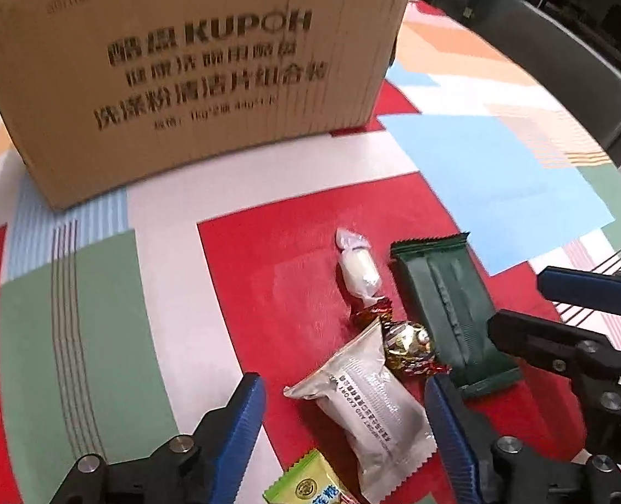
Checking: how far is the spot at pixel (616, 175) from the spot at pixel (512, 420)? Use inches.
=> 15.5 inches
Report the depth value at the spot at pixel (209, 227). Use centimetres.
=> 18.2 centimetres
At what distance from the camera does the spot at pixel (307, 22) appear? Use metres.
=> 0.149 metres
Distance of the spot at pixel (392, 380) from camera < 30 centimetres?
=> yes
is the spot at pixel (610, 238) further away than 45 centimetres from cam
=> no
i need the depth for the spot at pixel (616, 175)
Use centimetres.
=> 30.1 centimetres
